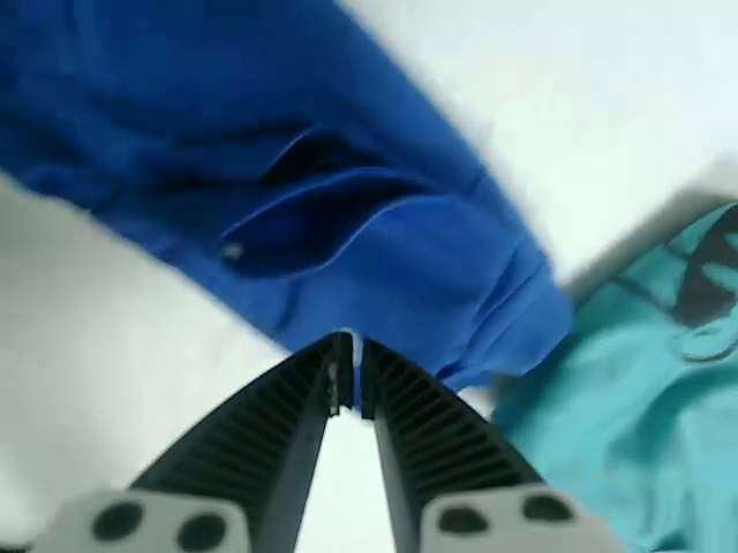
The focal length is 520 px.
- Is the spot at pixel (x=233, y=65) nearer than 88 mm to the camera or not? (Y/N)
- N.
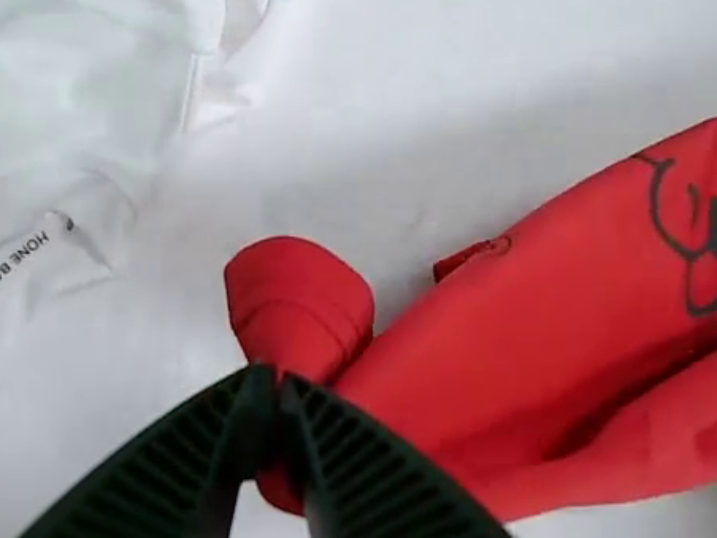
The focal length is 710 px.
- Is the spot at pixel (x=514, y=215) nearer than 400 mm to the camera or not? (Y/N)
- Y.
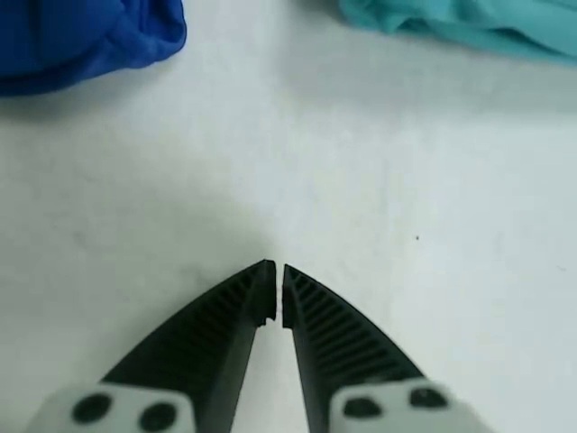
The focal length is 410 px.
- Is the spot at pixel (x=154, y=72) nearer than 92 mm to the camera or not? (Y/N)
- N.
